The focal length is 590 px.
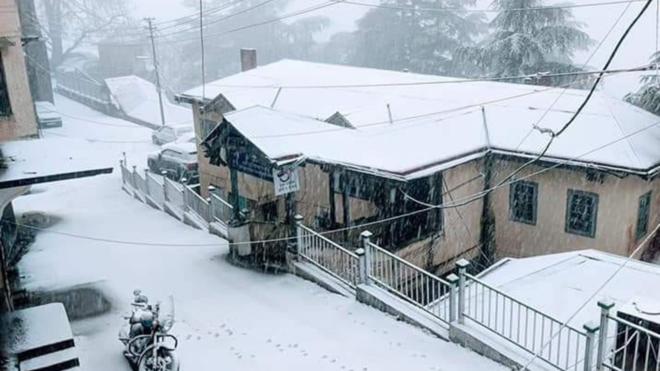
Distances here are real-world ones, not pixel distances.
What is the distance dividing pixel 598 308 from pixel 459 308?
217cm

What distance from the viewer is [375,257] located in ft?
36.3

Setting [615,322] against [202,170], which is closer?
[615,322]

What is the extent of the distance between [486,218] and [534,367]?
7.95m

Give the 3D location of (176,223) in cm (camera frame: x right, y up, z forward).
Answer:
(-453, -112, 1736)

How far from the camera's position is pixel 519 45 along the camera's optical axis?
28.8 meters

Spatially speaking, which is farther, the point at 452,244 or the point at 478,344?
the point at 452,244

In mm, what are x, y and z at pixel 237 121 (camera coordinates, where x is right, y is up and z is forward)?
(-1955, 1343, 12406)

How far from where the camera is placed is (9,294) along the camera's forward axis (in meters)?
10.5

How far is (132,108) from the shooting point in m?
42.1

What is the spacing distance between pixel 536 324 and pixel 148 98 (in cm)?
3889

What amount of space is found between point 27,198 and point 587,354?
22036mm

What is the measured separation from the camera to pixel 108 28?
5756cm

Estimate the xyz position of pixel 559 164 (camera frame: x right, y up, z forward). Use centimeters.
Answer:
(533, 48, 1368)

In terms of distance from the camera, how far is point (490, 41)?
31.5 metres

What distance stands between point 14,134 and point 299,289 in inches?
266

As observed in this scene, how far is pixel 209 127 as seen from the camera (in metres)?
21.3

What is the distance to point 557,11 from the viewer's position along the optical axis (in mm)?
29609

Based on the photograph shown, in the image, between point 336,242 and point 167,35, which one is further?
point 167,35

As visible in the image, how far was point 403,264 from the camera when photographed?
33.3 ft

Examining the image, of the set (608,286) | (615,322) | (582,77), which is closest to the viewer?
(615,322)

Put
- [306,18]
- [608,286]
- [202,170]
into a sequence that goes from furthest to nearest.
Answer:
[306,18] → [202,170] → [608,286]

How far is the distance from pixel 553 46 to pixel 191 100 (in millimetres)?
18900
